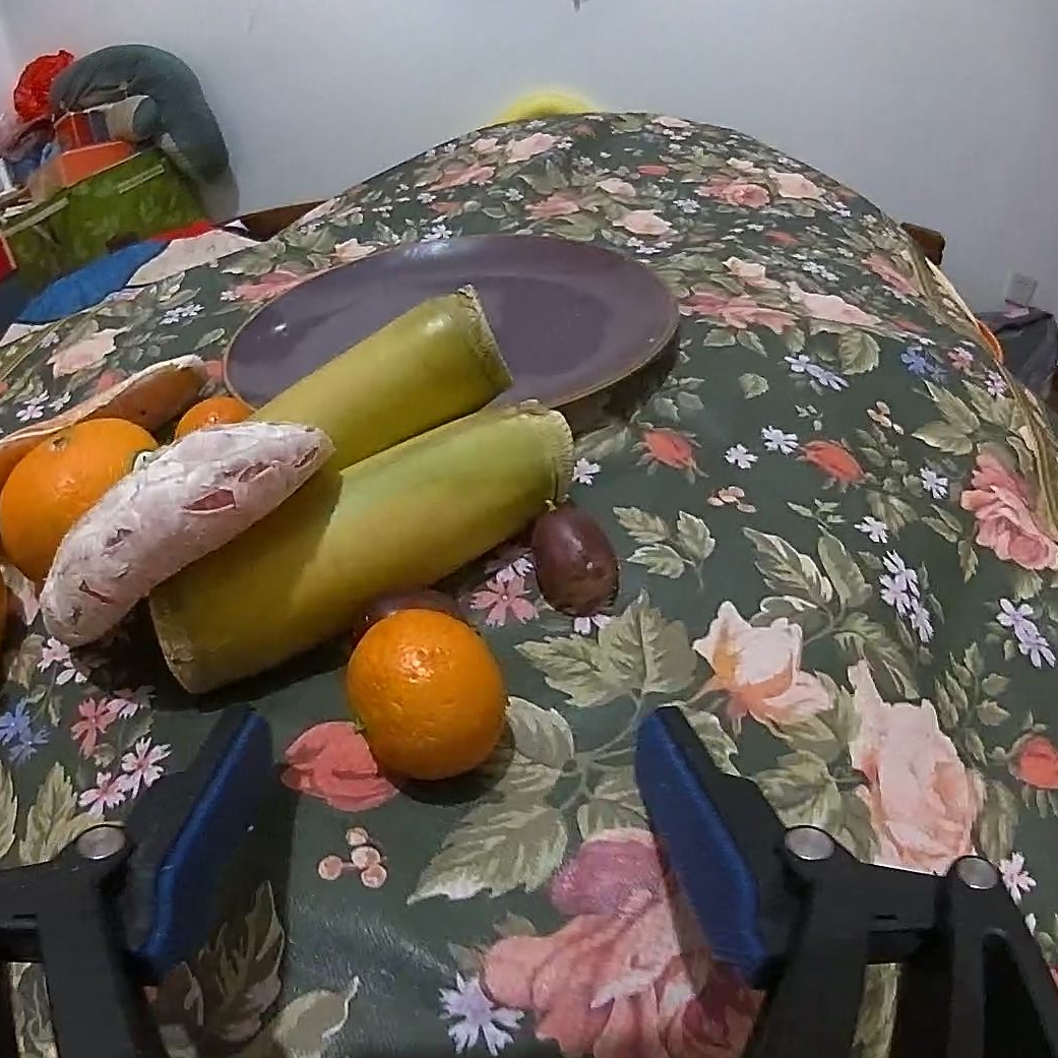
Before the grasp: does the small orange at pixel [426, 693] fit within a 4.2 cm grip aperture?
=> yes
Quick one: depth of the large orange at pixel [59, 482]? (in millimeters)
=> Roughly 161 mm.
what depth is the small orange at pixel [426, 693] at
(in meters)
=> Somewhere near 0.112 m.
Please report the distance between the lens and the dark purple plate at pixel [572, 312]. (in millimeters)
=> 261 mm.
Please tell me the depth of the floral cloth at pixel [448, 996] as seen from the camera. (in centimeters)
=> Roughly 9.0 cm.
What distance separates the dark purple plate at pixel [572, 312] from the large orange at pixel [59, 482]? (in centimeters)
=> approx 21.6 cm
